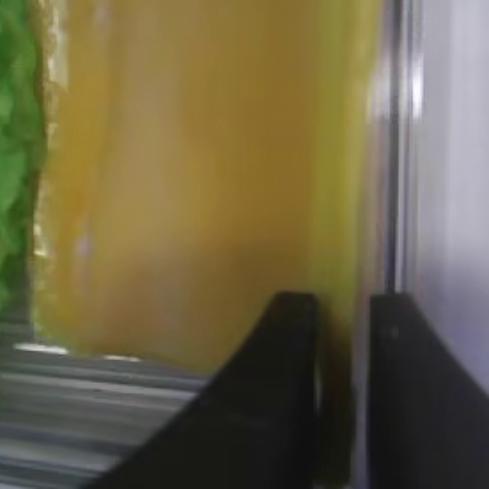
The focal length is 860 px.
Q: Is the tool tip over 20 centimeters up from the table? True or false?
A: False.
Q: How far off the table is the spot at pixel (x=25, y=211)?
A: 3.7 centimeters.
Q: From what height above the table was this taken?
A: 18.3 centimeters.
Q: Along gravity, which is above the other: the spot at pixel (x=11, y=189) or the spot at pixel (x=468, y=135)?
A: The spot at pixel (x=11, y=189).
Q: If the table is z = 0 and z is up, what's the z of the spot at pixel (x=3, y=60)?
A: 3.7 centimeters.
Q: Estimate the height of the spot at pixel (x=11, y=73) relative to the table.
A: 3.7 centimeters.
